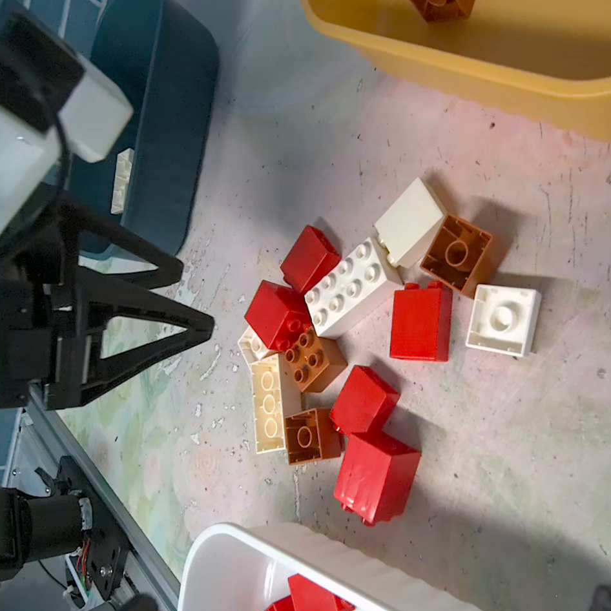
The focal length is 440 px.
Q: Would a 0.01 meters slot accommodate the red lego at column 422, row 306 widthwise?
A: no
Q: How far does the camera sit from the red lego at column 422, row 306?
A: approx. 0.252 meters
